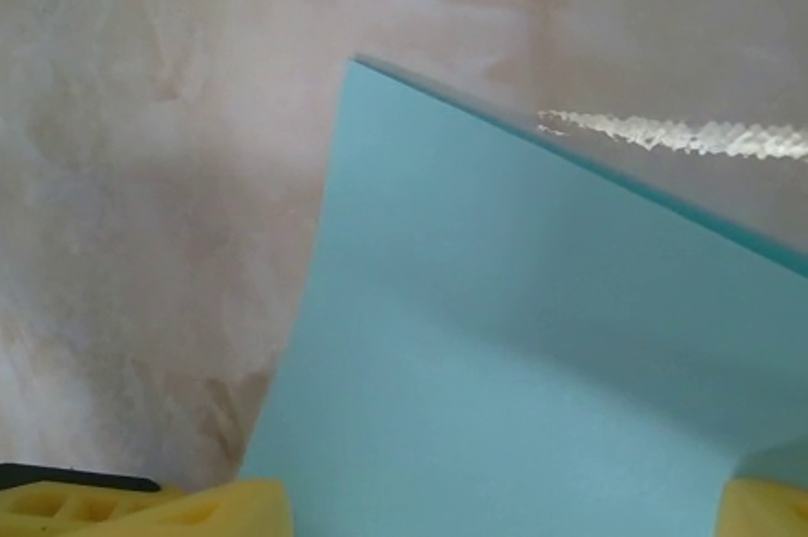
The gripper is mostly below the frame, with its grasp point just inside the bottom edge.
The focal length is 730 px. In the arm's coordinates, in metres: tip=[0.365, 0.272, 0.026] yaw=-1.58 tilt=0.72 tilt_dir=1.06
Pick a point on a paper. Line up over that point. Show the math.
Paper: at (542, 355)
Going straight down, the gripper lands at: (577, 466)
Error right in the image ≈ -0.006 m
Error up in the image ≈ 0.016 m
Image right, in the arm's axes = (cos(yaw), sin(yaw)) = (cos(-1.58), sin(-1.58)) = (-0.009, -1.000)
Image up, in the arm's axes = (-sin(yaw), cos(yaw)) = (1.000, -0.009)
Move = error right · image right + error up · image up = -0.006 · (-0.009, -1.000) + 0.016 · (1.000, -0.009) = (0.016, 0.006) m
Target = tip + move = (0.365, 0.272) + (0.016, 0.006) = (0.381, 0.278) m
Distance to move = √(0.016² + 0.006²) = 0.017 m
Lined up to begin with (within 0.02 m)? 0.017 < 0.02, so yes
